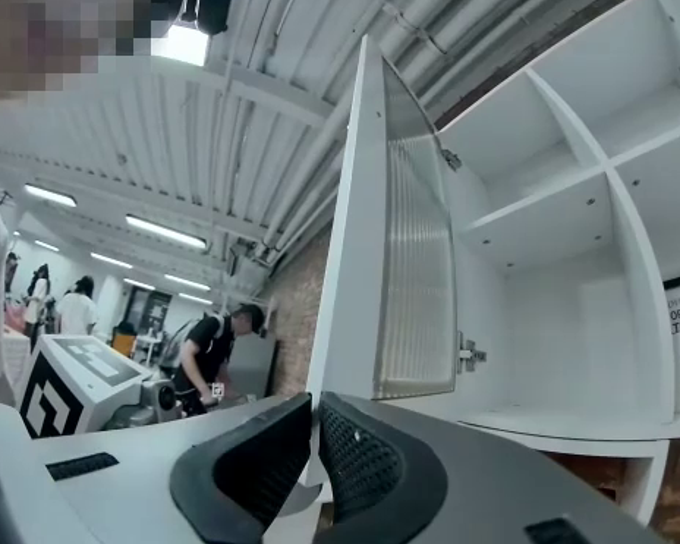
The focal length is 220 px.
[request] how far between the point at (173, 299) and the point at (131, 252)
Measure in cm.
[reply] ~122 centimeters
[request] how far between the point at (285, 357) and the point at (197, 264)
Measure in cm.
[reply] ~282 centimeters
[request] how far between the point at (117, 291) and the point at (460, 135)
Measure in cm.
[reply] ~493 centimeters
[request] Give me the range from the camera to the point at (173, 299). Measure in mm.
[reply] ~3351 millimeters
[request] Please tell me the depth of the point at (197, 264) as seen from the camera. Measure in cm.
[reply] ~356 centimeters
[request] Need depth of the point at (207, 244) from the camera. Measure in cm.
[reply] ~280 centimeters
